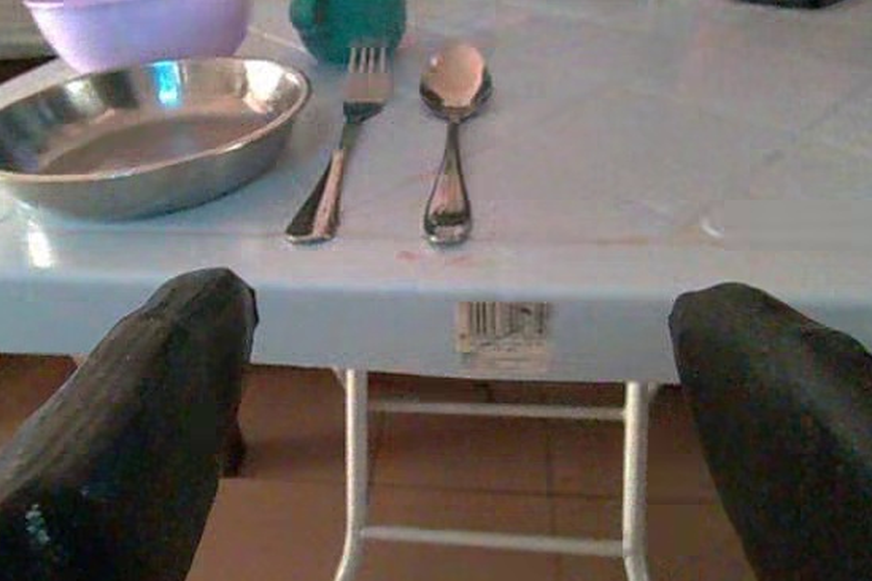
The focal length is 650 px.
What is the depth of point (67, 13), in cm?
35.4
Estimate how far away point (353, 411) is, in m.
0.752
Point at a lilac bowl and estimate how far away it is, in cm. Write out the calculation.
Position in the image: (180, 13)
Edge pixels: (42, 30), (250, 6)
Span in the image = √((250 − 42)² + (30 − 6)²) = 209 px
True span ≈ 12.1 cm
Distance = focal length × true span ÷ span in the image = 650 × 12.1 ÷ 209 = 37.6 cm
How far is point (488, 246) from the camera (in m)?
0.219
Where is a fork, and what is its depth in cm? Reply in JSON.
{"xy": [367, 89], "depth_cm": 35.3}
